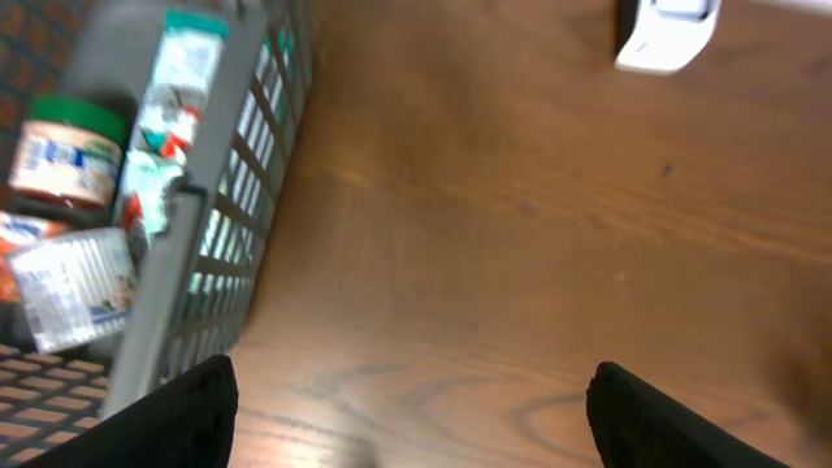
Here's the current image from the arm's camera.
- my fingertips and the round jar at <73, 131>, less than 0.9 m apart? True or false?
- true
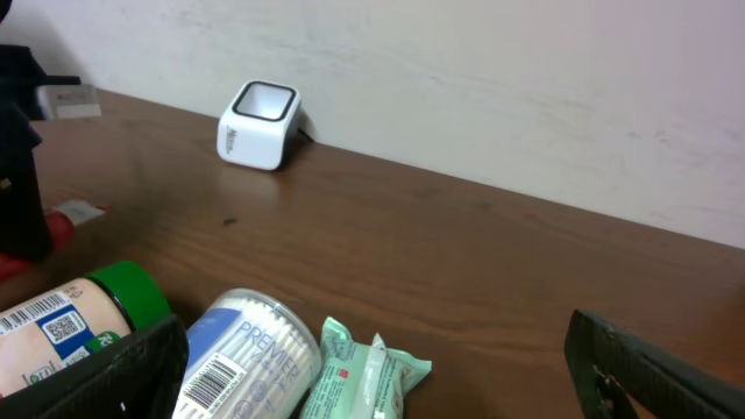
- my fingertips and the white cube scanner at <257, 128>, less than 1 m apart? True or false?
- true
